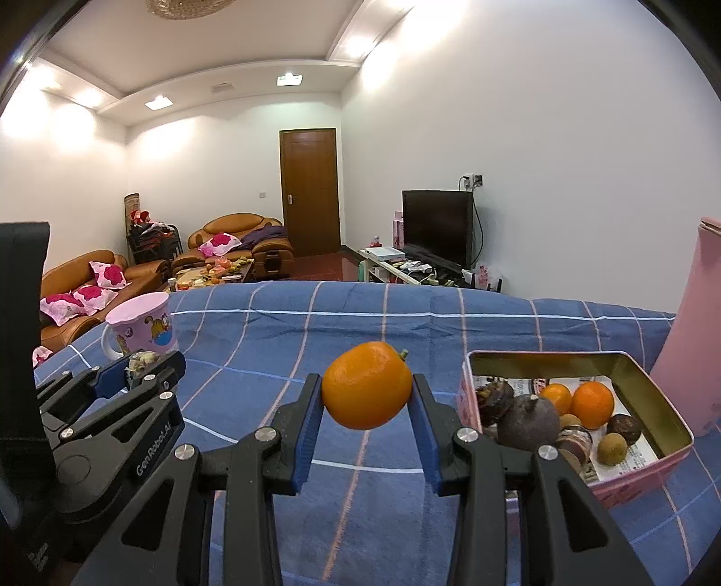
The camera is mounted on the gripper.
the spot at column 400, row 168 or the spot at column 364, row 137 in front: the spot at column 400, row 168
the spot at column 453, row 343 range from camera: 29 cm
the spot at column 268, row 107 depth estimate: 332 cm
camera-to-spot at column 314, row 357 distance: 30 cm
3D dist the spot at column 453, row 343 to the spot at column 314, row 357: 15 cm
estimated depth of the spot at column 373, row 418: 10 cm
